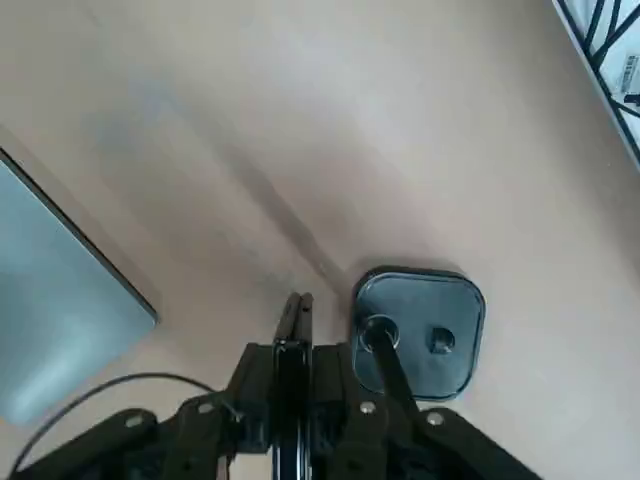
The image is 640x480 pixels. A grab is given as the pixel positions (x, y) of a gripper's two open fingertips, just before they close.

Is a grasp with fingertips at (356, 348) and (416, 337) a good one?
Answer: No

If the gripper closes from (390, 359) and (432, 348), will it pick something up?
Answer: No

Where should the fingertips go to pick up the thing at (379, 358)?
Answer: [[369, 369], [410, 357]]

